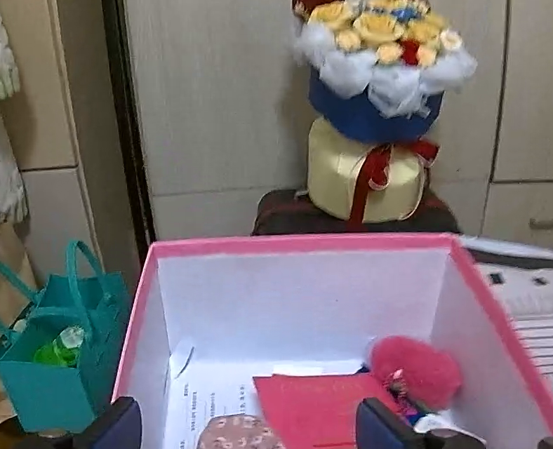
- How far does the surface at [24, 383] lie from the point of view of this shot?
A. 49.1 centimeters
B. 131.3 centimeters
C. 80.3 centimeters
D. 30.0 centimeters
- C. 80.3 centimeters
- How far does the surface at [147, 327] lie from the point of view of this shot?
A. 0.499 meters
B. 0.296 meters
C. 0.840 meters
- B. 0.296 meters
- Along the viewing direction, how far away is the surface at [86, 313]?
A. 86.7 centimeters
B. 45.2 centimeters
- A. 86.7 centimeters
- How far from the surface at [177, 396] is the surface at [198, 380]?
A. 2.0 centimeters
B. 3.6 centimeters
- A. 2.0 centimeters
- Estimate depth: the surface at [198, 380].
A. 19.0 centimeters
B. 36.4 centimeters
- B. 36.4 centimeters
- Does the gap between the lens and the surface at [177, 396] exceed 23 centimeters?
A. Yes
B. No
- A. Yes
